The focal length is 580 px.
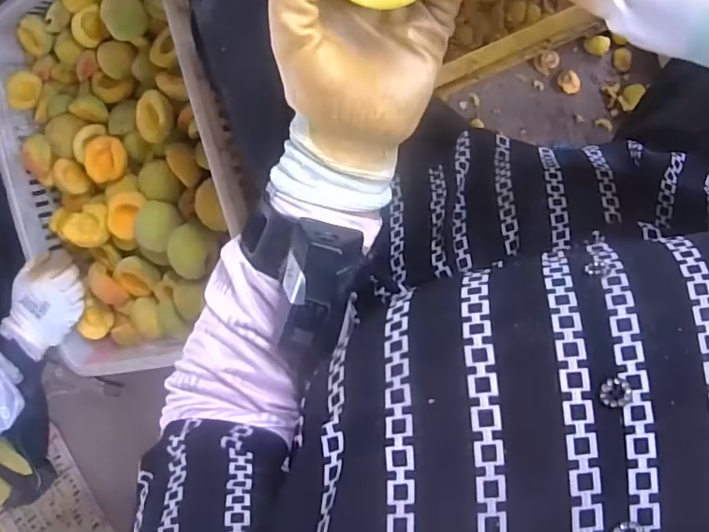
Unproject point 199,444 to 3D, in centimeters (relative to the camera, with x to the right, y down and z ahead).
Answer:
(-7.8, 9.2, 27.3)

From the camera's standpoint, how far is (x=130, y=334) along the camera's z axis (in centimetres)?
77.0

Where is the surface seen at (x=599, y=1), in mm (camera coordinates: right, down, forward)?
(108, -113, 216)

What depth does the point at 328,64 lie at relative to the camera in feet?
0.861

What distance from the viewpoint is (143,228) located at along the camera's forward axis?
26.69 inches

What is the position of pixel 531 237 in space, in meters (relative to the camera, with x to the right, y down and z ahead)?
(0.099, -0.014, 0.312)

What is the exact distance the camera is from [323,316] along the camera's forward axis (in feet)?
0.908

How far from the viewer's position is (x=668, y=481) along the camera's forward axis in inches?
6.46

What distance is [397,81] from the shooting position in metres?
0.286

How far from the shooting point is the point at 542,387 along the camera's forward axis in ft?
0.654

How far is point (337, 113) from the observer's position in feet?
0.906

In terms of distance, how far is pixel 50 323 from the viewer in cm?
70.1
